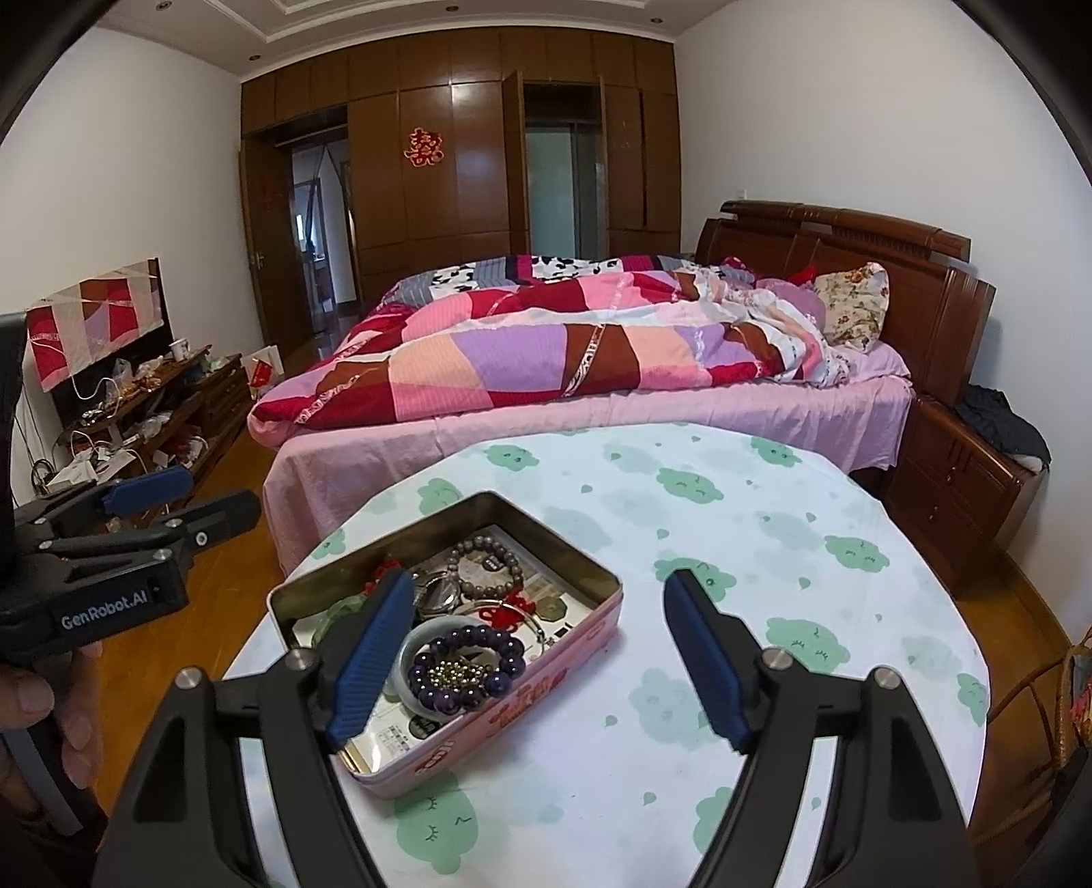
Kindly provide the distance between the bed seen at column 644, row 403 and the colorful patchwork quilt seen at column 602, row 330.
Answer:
0.209 meters
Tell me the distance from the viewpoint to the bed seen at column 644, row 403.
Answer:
0.910 meters
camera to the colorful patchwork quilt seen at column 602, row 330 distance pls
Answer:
0.964 meters
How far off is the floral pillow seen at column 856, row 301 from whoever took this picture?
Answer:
1.103 meters
